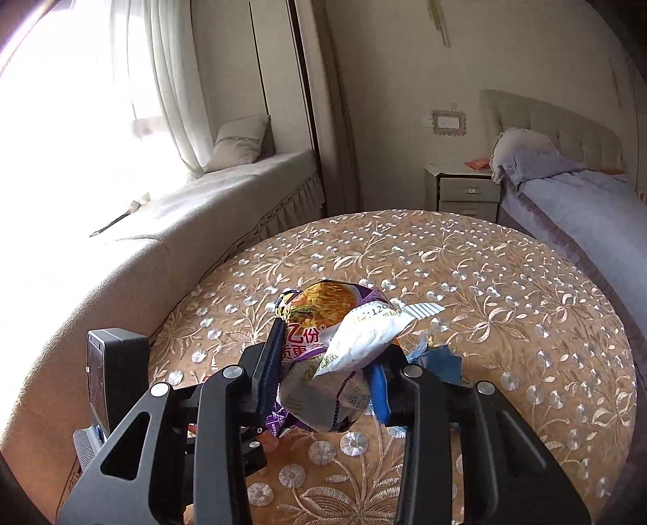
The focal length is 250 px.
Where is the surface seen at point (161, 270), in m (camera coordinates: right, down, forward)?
(-0.282, 0.010, 0.369)

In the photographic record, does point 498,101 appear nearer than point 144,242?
No

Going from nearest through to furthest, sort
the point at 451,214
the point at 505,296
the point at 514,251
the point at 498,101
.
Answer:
the point at 505,296
the point at 514,251
the point at 451,214
the point at 498,101

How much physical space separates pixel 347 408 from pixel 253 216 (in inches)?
26.13

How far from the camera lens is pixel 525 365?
189 millimetres

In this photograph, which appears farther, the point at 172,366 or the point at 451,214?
the point at 451,214

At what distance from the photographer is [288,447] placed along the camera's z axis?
0.581ft

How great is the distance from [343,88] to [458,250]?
1611 mm

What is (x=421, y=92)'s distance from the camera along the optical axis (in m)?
1.35

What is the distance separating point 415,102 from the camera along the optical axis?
1.41 metres

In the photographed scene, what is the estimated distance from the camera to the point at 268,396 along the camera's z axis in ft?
0.24

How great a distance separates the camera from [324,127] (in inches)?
48.67

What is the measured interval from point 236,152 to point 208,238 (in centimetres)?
98.6

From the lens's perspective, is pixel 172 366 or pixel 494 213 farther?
pixel 494 213

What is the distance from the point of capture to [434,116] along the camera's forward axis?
142.8cm

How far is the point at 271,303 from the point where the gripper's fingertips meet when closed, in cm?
24.4

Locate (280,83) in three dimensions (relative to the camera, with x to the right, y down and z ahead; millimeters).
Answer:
(-253, -1076, 1172)

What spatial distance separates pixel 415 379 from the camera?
0.07 metres

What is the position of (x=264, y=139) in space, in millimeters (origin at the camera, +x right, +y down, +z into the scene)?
(-363, -777, 1376)

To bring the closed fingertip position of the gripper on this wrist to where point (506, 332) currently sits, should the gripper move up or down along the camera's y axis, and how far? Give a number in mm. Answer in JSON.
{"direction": "down", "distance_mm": 46}

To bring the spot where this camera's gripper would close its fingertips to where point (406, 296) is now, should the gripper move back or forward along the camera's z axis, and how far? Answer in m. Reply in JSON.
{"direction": "forward", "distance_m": 0.200}

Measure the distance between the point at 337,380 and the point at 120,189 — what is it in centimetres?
127.3

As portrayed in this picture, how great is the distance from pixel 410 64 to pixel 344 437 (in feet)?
6.52

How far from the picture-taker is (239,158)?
1250 mm

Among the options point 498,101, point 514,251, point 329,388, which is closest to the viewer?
point 329,388

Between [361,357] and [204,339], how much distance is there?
0.30m

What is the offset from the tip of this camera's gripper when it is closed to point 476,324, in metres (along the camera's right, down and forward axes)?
(0.188, 0.037, 0.129)
